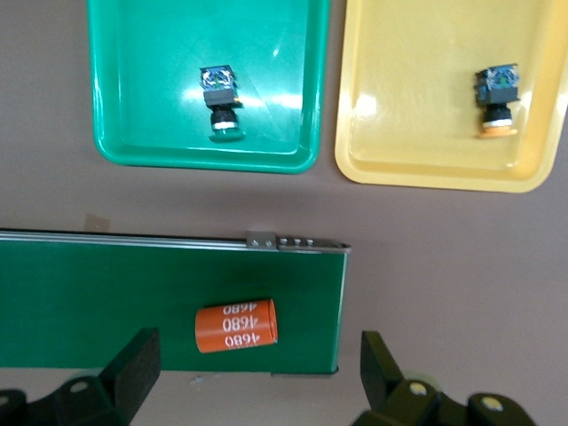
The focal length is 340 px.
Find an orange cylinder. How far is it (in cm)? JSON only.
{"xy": [237, 326], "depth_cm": 36.3}
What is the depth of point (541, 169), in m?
0.41
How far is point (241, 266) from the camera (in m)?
0.37
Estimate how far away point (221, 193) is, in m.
0.43
